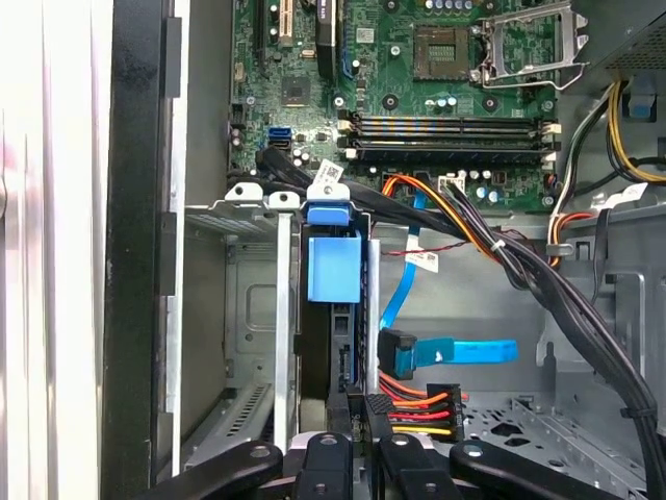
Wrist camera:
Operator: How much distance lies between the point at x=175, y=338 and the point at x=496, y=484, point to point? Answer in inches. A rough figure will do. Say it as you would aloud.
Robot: Five inches
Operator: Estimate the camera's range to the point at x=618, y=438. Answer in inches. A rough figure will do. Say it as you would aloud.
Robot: Ten inches
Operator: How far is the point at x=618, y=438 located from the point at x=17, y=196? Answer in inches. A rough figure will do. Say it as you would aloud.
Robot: Eighteen inches
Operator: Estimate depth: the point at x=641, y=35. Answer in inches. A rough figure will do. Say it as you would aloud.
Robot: Ten inches
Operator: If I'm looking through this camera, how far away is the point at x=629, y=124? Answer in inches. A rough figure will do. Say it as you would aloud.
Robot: Thirteen inches
